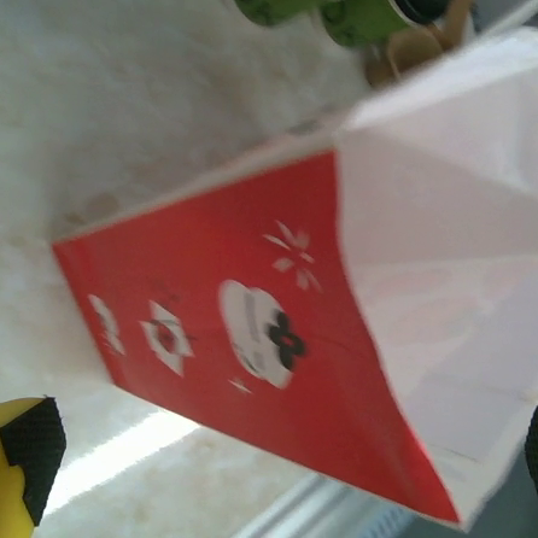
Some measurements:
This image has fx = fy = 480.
[request] From the bag @ <338, 261>, is the gripper toward the right or left edge of the image?
[reply] left
[request] With a forward move of 0.9 inches, do the fingertips end up beyond where they'd be level with the bag @ <338, 261>? Write 1 for yes and 0 for no.
[reply] 0
